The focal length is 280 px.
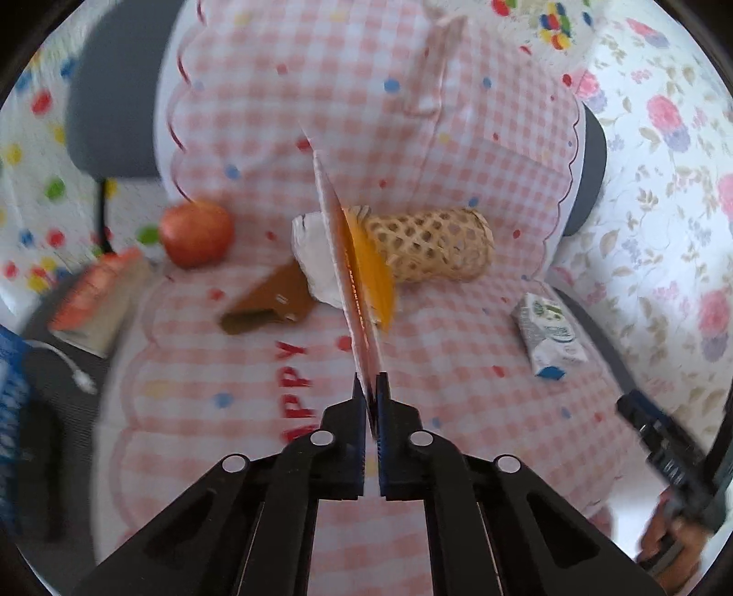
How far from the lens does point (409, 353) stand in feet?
0.781

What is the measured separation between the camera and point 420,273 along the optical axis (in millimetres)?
270

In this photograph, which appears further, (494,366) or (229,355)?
(494,366)

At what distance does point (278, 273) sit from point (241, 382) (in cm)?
11.2

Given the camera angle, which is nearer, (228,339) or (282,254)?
(228,339)

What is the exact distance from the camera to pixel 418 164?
275 millimetres

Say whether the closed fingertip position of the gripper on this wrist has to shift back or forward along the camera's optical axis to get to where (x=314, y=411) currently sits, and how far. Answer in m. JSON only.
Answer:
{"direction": "forward", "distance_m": 0.045}

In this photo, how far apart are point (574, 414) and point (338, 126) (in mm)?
385

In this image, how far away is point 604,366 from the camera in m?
0.316

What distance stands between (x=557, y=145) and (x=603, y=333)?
13.09 inches

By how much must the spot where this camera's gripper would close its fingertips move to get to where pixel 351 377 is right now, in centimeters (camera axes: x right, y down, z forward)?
(-1.3, 1.2, 6.8)

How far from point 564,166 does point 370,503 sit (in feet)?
1.614

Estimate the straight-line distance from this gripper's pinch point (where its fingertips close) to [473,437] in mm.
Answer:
114

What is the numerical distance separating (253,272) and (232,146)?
0.423 ft

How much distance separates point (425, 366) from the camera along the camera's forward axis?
0.231 m

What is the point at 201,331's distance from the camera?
0.651 feet

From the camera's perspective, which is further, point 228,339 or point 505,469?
point 228,339

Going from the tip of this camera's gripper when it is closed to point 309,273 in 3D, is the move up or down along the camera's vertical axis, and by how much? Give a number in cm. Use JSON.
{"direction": "up", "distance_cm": 6.8}

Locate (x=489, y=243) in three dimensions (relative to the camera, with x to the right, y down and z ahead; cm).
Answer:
(13.1, -7.5, 28.4)

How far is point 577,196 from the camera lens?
0.358 metres

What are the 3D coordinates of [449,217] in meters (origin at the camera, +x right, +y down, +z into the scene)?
(0.085, -0.100, 0.279)

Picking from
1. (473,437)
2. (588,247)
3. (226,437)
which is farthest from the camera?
(588,247)

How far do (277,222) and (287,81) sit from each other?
0.505 ft

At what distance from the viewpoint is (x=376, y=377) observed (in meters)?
0.112

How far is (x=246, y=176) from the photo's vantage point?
0.240 m

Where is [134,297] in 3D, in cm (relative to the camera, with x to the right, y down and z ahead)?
(-21.2, -1.3, 18.9)

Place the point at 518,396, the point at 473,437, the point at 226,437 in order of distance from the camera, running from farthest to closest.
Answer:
the point at 518,396, the point at 473,437, the point at 226,437
